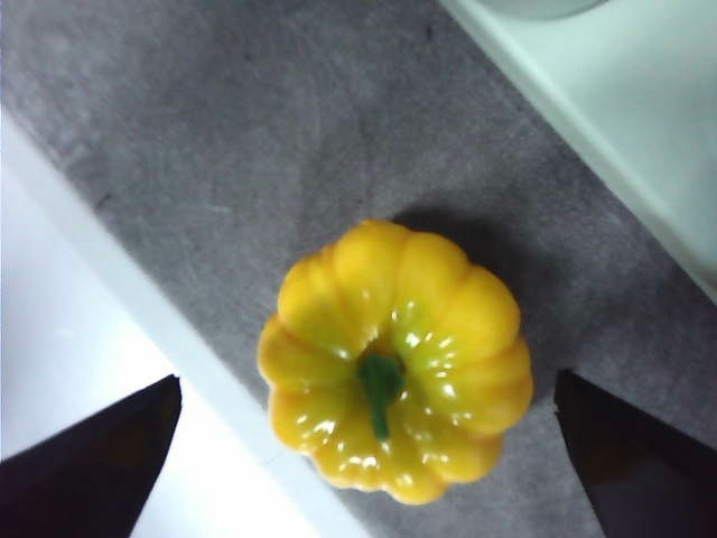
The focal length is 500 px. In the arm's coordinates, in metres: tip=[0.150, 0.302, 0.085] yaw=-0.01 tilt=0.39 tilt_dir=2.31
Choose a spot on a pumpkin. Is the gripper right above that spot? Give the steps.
Pumpkin: at (392, 359)
Spot straight below the gripper: (378, 380)
Offset right in the image ≈ 0.003 m
Offset up in the image ≈ 0.004 m
Image right, in the arm's axes = (cos(yaw), sin(yaw)) = (cos(-0.01), sin(-0.01)) = (1.000, -0.010)
Image up, in the arm's axes = (-sin(yaw), cos(yaw)) = (0.010, 1.000)
Move = offset right × image right + offset up × image up = 0.003 × (1.000, -0.010) + 0.004 × (0.010, 1.000) = (0.003, 0.004) m
Goal = tip + move = (0.150, 0.302) + (0.003, 0.004) = (0.153, 0.306) m
Length of the move = √(0.003² + 0.004²) = 0.005 m
Lined up (within 0.02 m)? 0.005 < 0.02, so yes
